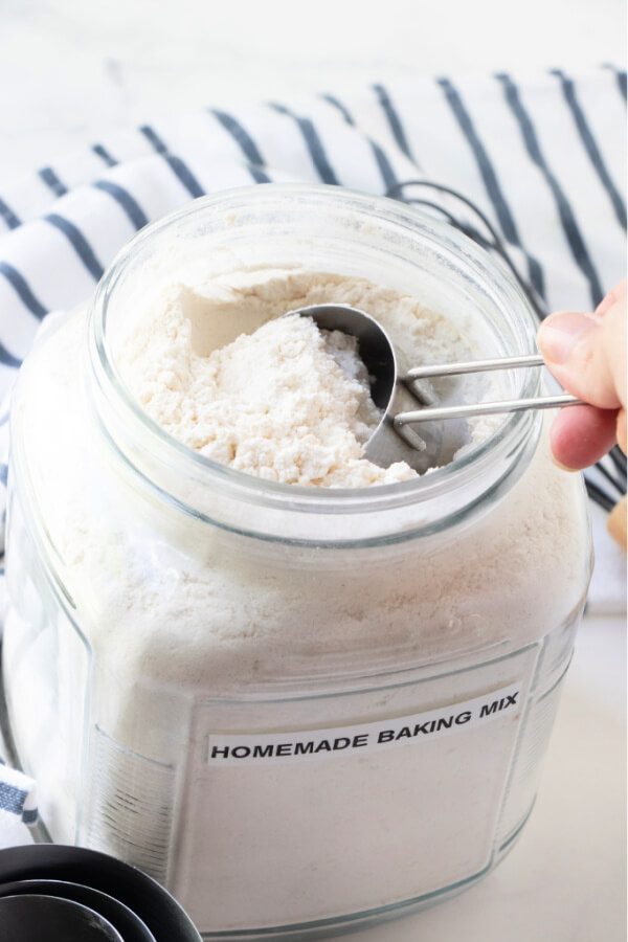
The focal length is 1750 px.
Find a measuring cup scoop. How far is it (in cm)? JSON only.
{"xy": [418, 393], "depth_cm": 50.5}
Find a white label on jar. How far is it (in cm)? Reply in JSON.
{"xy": [364, 734], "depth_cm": 46.7}
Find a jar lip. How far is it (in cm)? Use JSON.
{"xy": [301, 491], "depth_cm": 43.3}
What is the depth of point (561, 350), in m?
0.450
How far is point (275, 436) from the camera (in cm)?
47.2
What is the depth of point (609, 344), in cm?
43.2
